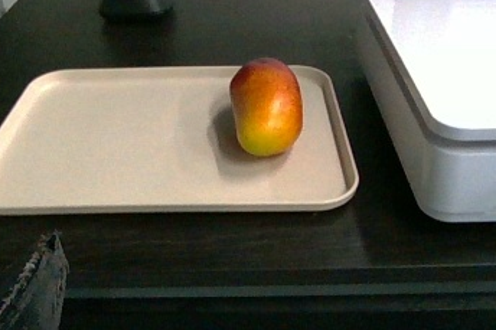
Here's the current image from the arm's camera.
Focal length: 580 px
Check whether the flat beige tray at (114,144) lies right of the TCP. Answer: no
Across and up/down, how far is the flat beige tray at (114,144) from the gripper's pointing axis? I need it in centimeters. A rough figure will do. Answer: left 12 cm and down 21 cm
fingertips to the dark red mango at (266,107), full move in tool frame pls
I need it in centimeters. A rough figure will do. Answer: right 1 cm, down 16 cm and forward 32 cm
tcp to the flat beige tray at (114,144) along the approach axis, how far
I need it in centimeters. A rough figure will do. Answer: 34 cm
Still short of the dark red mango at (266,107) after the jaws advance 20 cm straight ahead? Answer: yes
